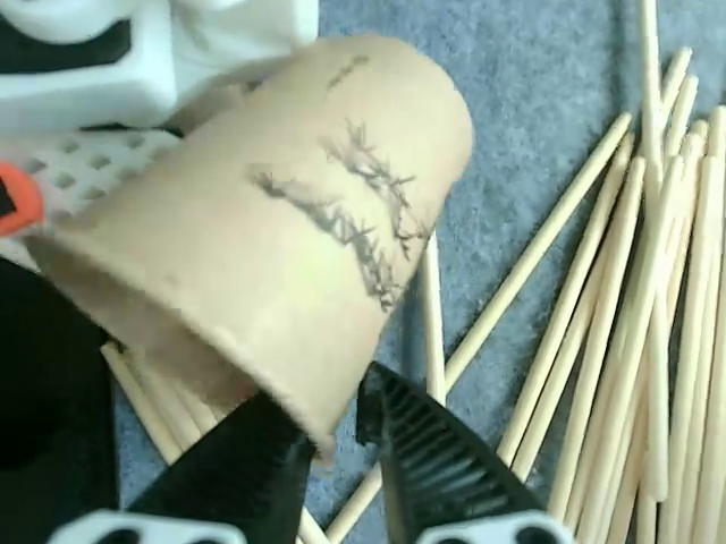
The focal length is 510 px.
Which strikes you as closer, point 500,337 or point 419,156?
point 419,156

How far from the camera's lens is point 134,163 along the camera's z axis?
5.55 inches

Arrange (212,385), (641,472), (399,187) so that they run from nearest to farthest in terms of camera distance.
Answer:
(399,187)
(212,385)
(641,472)

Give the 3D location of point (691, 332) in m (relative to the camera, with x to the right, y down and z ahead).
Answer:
(0.105, 0.020, 0.172)

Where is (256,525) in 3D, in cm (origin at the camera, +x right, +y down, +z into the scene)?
(-1.8, 3.8, 7.7)

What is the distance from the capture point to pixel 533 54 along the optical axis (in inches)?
6.97

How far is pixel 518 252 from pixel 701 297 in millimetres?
64

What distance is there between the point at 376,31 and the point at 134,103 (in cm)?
8.5

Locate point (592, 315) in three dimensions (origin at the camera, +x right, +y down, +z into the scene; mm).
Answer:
(71, 14, 169)

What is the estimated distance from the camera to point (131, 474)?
0.498 ft

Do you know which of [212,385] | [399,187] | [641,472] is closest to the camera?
[399,187]

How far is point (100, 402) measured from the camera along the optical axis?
15.0cm

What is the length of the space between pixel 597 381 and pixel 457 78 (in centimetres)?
11.0

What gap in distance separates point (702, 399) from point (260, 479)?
0.506ft

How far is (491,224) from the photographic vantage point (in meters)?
0.170

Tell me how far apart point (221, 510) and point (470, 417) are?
0.336 ft

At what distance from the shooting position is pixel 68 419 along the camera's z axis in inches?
5.81

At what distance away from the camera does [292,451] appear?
9.4 cm

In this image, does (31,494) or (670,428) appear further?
(670,428)

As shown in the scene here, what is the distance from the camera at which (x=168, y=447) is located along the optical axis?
0.152 metres

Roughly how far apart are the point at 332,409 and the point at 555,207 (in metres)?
0.112

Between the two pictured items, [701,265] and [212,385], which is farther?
[701,265]

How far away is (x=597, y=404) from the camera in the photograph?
168mm
